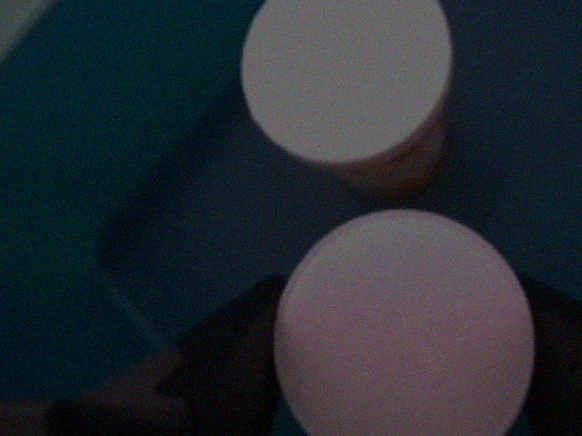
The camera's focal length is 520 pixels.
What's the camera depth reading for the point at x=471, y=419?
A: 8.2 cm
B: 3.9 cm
A
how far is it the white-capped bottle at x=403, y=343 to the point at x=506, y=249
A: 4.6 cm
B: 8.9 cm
B
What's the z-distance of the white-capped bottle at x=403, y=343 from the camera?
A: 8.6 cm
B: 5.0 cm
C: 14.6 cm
A
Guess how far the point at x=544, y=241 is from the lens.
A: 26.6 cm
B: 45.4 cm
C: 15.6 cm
C
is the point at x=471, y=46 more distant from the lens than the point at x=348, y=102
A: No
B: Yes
B
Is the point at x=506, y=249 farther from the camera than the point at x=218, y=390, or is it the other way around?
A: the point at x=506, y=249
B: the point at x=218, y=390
A
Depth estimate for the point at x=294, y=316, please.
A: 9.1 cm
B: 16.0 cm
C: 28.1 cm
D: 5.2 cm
A
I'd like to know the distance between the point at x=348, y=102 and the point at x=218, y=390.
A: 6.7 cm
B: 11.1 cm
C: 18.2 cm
A
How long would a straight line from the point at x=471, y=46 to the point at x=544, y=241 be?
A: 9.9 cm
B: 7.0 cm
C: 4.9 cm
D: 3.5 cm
B
